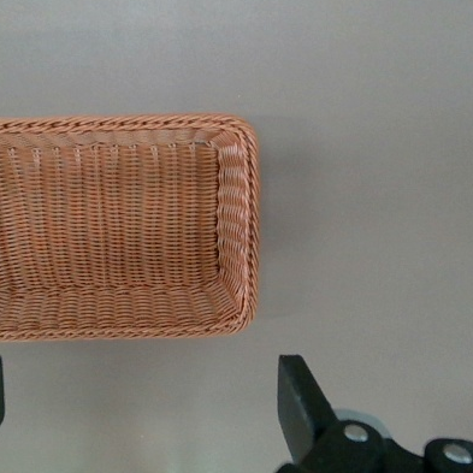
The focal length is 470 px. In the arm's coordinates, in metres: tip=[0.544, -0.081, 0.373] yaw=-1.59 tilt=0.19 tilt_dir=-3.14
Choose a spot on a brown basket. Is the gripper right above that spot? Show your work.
Brown basket: at (77, 226)
Going straight down, the gripper lands at: (159, 154)
Error right in the image ≈ -0.097 m
Error up in the image ≈ -0.082 m
Image right, in the arm's axes = (cos(yaw), sin(yaw)) = (cos(-1.59), sin(-1.59)) = (-0.019, -1.000)
Image up, in the arm's axes = (-sin(yaw), cos(yaw)) = (1.000, -0.019)
Move = error right × image right + error up × image up = -0.097 × (-0.019, -1.000) + (-0.082) × (1.000, -0.019) = (-0.080, 0.099) m
Target = tip + move = (0.544, -0.081) + (-0.080, 0.099) = (0.464, 0.018) m
Distance to move = √((-0.080)² + 0.099²) = 0.127 m
Lined up (within 0.02 m)? 0.127 ≥ 0.02, so no
